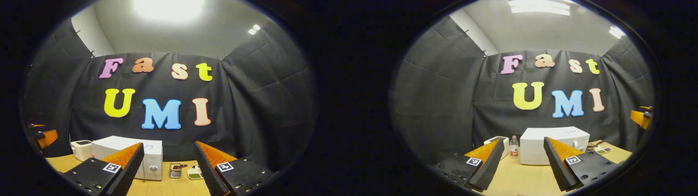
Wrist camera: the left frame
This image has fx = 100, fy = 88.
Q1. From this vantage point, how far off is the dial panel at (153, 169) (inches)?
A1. Approximately 14 in.

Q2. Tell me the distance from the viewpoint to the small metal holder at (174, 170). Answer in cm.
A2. Approximately 41 cm.

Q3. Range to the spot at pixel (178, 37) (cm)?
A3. Approximately 192 cm.

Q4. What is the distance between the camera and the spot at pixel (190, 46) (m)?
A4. Approximately 2.17 m.

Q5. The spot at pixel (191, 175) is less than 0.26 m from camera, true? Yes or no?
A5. No.

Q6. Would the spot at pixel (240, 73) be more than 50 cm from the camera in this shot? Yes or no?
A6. Yes.

